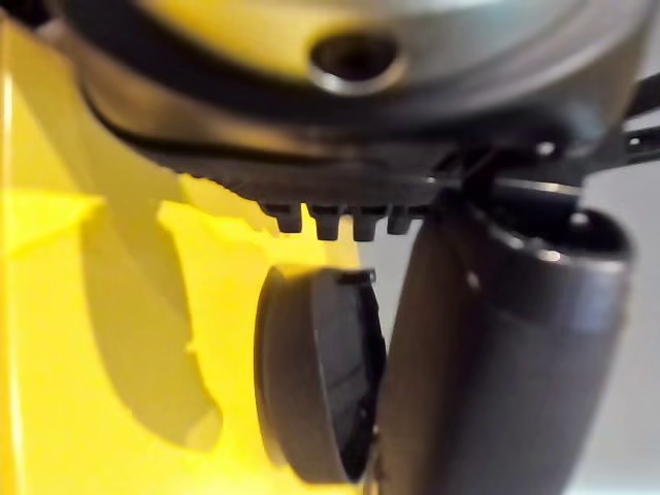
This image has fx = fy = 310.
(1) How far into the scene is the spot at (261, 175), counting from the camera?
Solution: Roughly 0.060 m.
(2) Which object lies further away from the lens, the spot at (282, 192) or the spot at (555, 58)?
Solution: The spot at (282, 192).
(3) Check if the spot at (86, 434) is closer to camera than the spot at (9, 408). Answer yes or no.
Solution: No.
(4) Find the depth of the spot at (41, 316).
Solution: Roughly 0.101 m.
